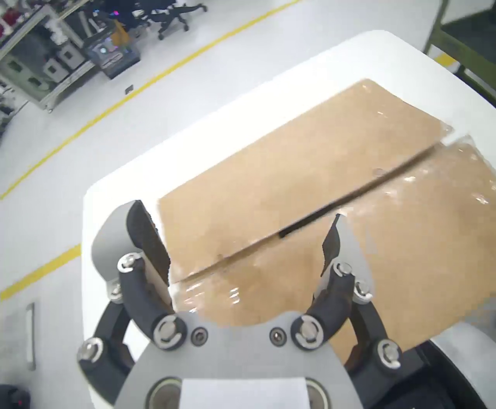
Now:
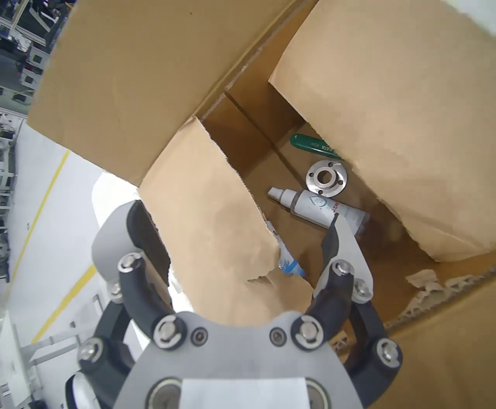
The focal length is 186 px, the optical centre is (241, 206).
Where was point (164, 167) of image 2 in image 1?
[205, 186]
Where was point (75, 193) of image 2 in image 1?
[52, 187]
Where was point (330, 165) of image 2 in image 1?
hidden
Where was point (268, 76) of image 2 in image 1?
hidden
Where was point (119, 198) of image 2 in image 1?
[117, 203]
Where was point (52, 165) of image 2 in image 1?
[40, 153]
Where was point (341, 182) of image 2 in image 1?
hidden
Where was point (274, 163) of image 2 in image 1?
hidden
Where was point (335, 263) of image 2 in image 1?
on the gripper
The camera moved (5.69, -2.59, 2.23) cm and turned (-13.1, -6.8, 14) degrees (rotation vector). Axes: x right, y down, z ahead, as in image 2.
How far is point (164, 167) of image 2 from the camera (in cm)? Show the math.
Same point in image 1: (205, 186)
Lens distortion: small
Corrected for the turn = (205, 186) rotated by (13.1, 6.8, -14) degrees = (217, 149)
Parallax in x = 217 - 164 = 53 px
Pixels from centre = 217 - 241 = -24 px
Depth = (focal length * move right - pixels from centre * move ahead) / parallax = (186 * 5.69 - (-24) * 2.23) / 53 = (1058.34 - (-53.52)) / 53 = 1111.86 / 53 = 21.0 cm
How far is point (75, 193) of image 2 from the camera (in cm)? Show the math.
Same point in image 1: (52, 187)
Lens distortion: too large to triangulate
Estimated depth: about 184.0 cm
